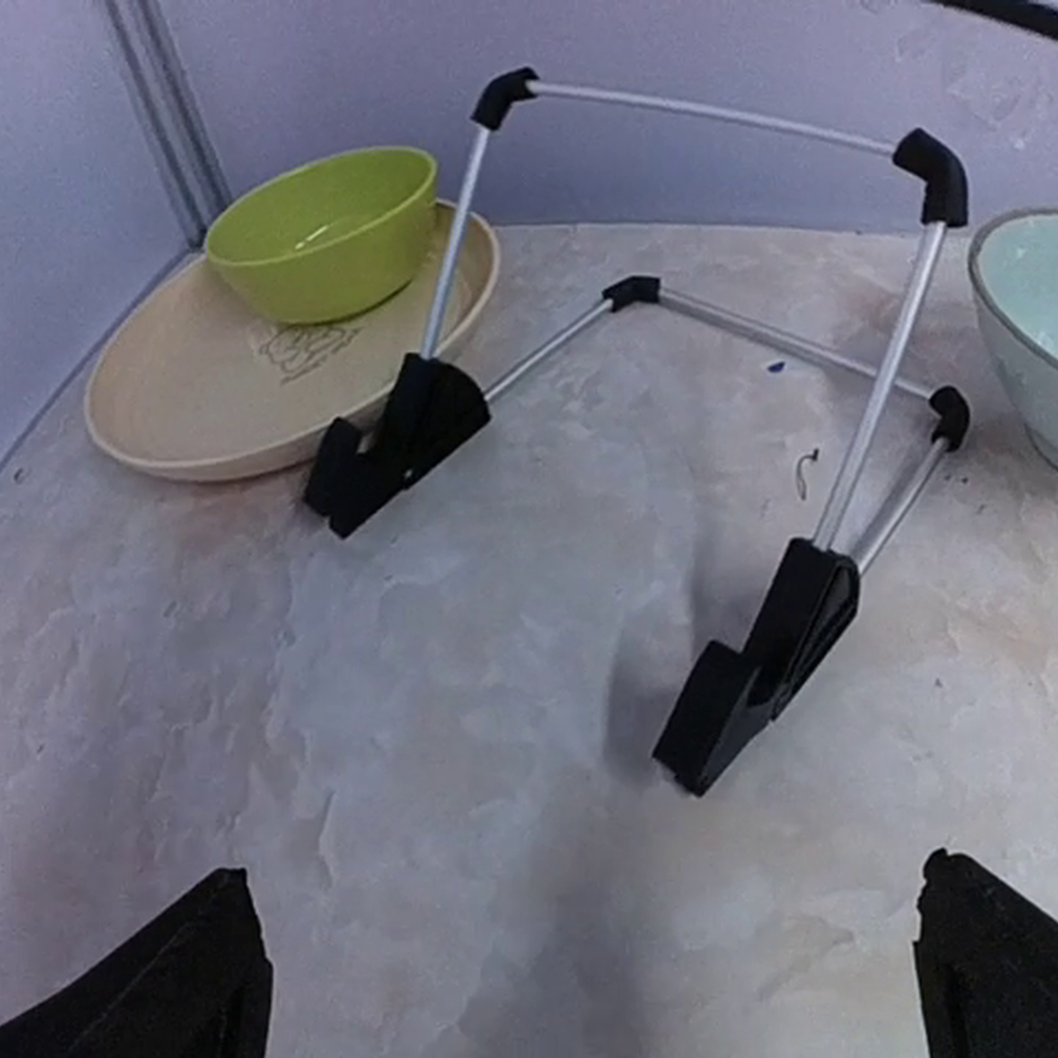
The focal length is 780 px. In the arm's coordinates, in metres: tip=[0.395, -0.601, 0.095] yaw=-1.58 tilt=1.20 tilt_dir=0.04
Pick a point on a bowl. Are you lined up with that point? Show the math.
Bowl: at (296, 270)
Spot straight below the gripper: (644, 996)
Gap right in the picture ~ -0.118 m
Gap up in the picture ~ 0.251 m
Picture right, in the arm's axes = (cos(yaw), sin(yaw)) = (cos(-1.58), sin(-1.58)) = (-0.009, -1.000)
Picture up, in the arm's axes = (-sin(yaw), cos(yaw)) = (1.000, -0.009)
Move = gap right * picture right + gap up * picture up = -0.118 * (-0.009, -1.000) + 0.251 * (1.000, -0.009) = (0.252, 0.116) m
Goal = tip + move = (0.395, -0.601) + (0.252, 0.116) = (0.647, -0.485) m
Length of the move = sqrt(0.252**2 + 0.116**2) = 0.277 m
Lined up (within 0.02 m)? 0.277 >= 0.02, so no
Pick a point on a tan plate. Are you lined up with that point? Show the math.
Tan plate: at (208, 391)
Spot straight below the gripper: (644, 996)
Gap right in the picture ~ -0.179 m
Gap up in the picture ~ 0.241 m
Picture right, in the arm's axes = (cos(yaw), sin(yaw)) = (cos(-1.58), sin(-1.58)) = (-0.009, -1.000)
Picture up, in the arm's axes = (-sin(yaw), cos(yaw)) = (1.000, -0.009)
Move = gap right * picture right + gap up * picture up = -0.179 * (-0.009, -1.000) + 0.241 * (1.000, -0.009) = (0.243, 0.177) m
Goal = tip + move = (0.395, -0.601) + (0.243, 0.177) = (0.638, -0.424) m
Length of the move = sqrt(0.243**2 + 0.177**2) = 0.301 m
Lined up (within 0.02 m)? 0.301 >= 0.02, so no
